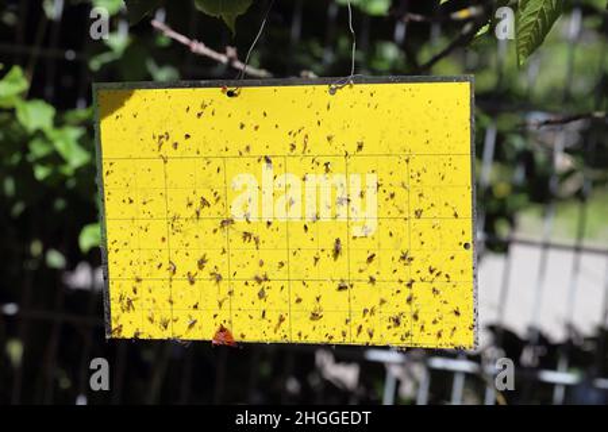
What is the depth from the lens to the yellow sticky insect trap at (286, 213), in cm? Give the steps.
Opposite edges: (101, 211), (474, 211)
Actual span across the line of sight ≈ 25.2 cm
Span in the image = 474 - 101 = 373 px
Focal length ≈ 1750 px
Depth = focal length × actual span / span in the image = 1750 × 25.2 / 373 = 118.2 cm
